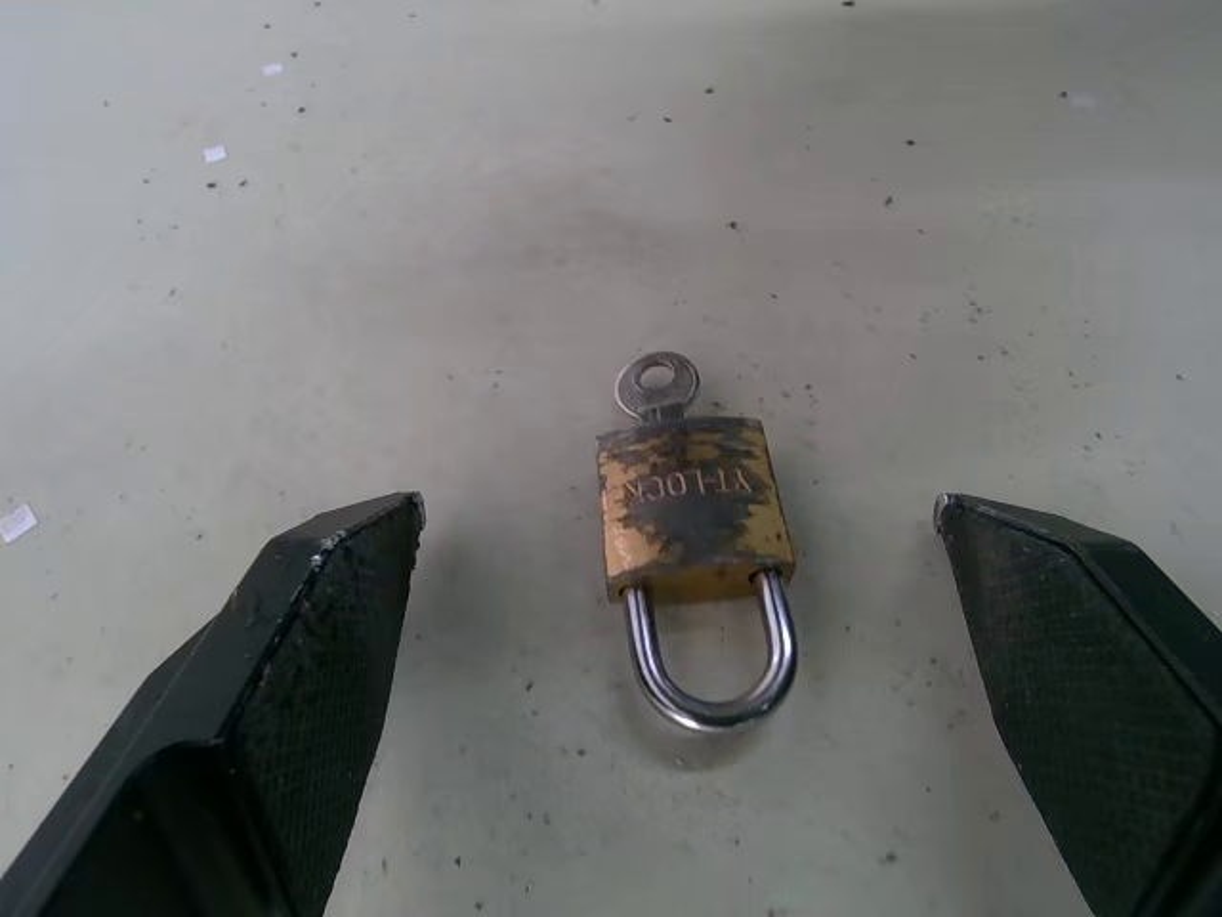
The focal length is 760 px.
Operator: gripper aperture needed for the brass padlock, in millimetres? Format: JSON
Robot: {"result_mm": 23}
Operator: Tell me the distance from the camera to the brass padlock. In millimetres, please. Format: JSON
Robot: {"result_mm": 94}
